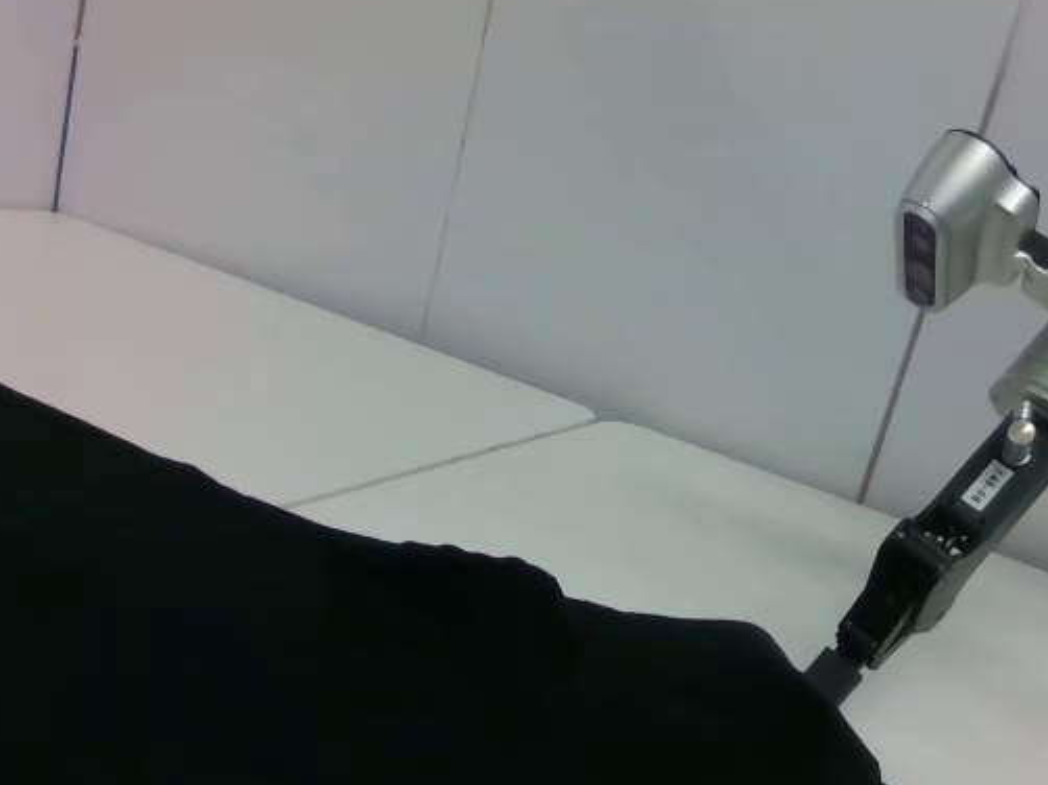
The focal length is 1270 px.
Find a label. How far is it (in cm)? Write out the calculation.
Pixel: (994, 477)
Endpoints: (970, 506), (1003, 465)
Span in the image = √((1003 − 970)² + (506 − 465)²) = 53 px
Physical span ≈ 2.2 cm
Depth = focal length × physical span ÷ span in the image = 1270 × 2.2 ÷ 53 = 52.7 cm
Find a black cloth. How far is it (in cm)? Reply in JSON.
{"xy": [170, 664], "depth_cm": 44.3}
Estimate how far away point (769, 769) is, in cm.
46.6
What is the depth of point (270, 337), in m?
0.915
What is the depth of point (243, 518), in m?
0.577
